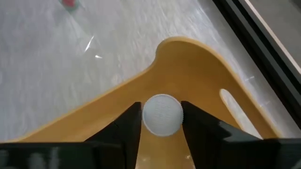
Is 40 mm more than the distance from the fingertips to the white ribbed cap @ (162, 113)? yep
